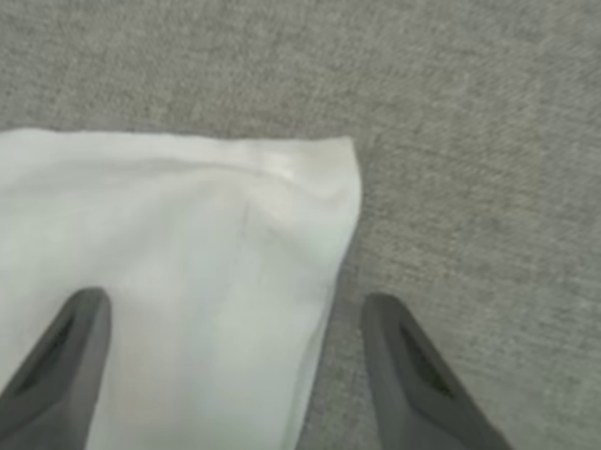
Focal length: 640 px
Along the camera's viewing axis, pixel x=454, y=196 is 4.5 in out.
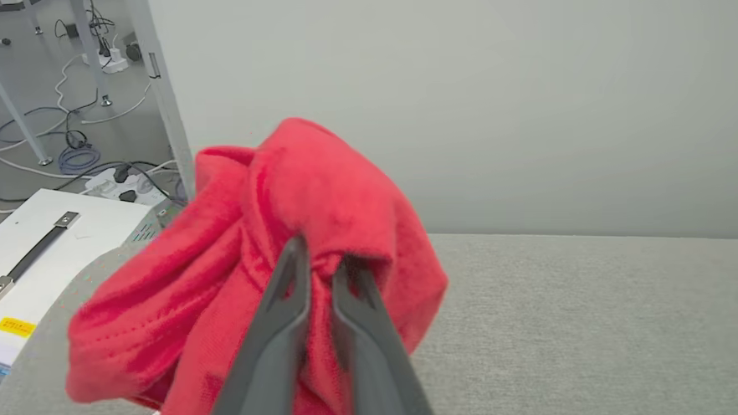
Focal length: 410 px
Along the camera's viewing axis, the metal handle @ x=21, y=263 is 22.2 in out.
